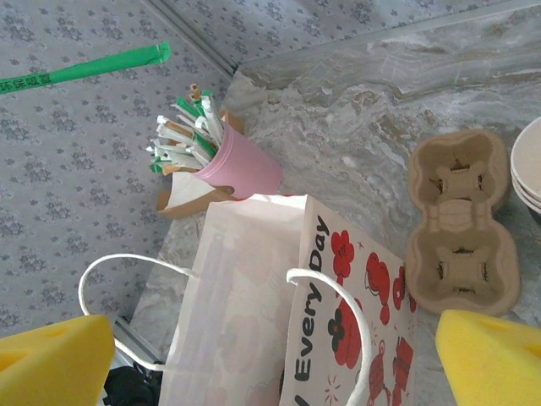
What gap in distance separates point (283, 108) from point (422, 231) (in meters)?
0.435

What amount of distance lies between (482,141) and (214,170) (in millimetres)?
376

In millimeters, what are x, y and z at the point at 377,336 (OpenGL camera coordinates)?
(98, -123, -304)

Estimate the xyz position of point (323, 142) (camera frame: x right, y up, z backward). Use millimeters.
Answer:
(95, 112, -609)

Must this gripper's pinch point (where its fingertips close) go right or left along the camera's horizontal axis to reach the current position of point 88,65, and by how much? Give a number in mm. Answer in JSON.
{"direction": "left", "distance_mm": 129}

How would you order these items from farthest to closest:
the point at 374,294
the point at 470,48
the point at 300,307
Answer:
the point at 470,48 > the point at 374,294 > the point at 300,307

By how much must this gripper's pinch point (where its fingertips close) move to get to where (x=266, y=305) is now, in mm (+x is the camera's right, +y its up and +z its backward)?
(-6, -75, -264)

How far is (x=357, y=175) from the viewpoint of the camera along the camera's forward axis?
1.760 ft

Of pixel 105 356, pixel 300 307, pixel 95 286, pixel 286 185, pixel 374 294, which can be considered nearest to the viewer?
pixel 105 356

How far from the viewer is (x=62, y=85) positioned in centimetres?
66.8

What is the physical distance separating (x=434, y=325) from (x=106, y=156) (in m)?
0.718

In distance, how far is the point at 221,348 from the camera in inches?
12.10

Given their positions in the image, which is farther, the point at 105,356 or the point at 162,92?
the point at 162,92

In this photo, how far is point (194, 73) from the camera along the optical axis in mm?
884

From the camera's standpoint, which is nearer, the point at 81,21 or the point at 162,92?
the point at 81,21

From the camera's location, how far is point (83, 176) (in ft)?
2.357

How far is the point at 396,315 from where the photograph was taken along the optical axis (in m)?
0.349

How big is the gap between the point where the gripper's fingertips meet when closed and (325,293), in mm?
159

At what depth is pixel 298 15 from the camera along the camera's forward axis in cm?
68.2

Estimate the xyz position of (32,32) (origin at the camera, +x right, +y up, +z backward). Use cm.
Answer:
(-45.5, 32.5, -62.2)

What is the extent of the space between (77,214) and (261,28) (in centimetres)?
59.1

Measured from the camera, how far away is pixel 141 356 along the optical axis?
702 millimetres

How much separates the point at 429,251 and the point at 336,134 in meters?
0.285

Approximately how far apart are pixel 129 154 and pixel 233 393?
2.097 ft

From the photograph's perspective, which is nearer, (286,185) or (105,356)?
(105,356)

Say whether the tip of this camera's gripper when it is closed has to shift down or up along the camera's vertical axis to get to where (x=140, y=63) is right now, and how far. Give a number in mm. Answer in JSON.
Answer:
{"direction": "up", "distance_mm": 137}

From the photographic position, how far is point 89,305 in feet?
2.503
